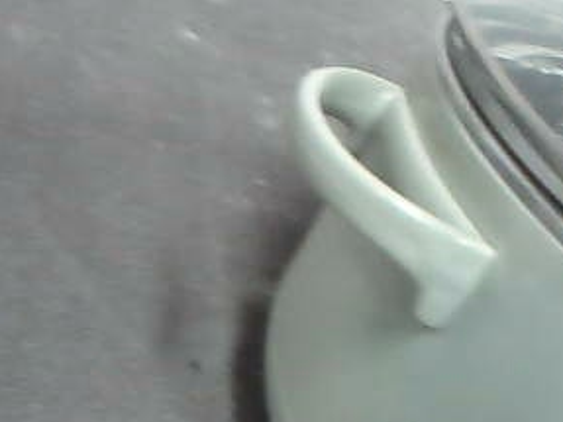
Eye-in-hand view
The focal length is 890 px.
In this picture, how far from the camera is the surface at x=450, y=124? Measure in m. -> 0.211 m
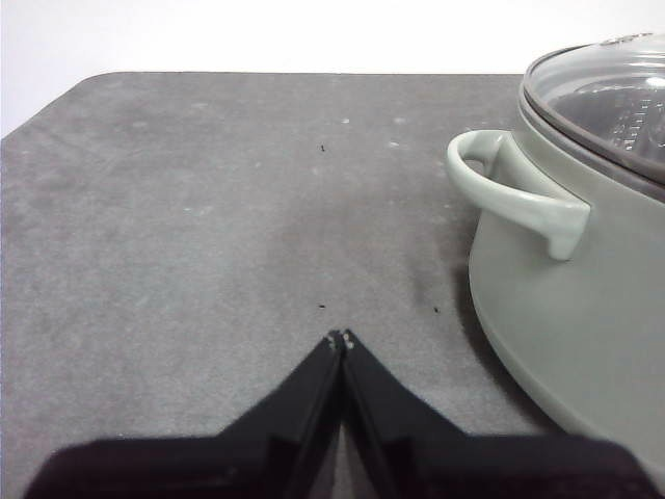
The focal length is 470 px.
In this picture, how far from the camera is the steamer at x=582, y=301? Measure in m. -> 0.181 m
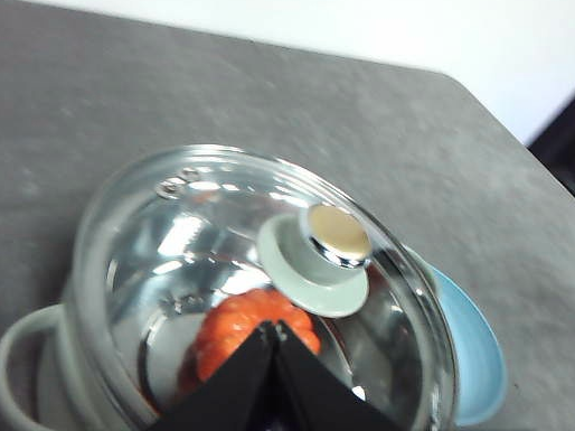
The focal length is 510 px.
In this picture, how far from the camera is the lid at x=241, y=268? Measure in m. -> 0.383 m
